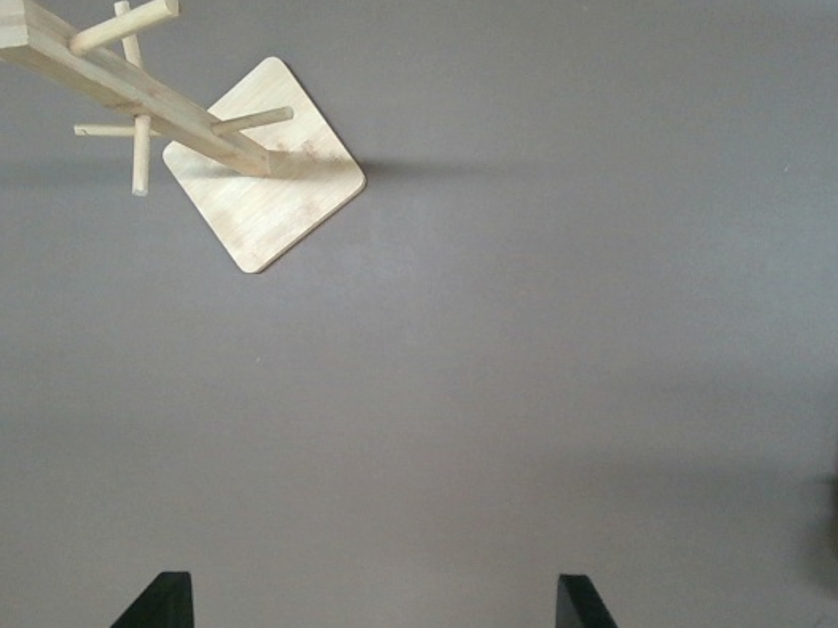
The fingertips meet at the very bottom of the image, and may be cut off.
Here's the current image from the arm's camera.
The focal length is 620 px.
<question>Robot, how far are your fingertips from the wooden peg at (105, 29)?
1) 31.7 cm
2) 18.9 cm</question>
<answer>1)</answer>
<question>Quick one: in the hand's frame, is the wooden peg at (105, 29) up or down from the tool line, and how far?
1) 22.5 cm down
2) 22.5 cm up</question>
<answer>2)</answer>
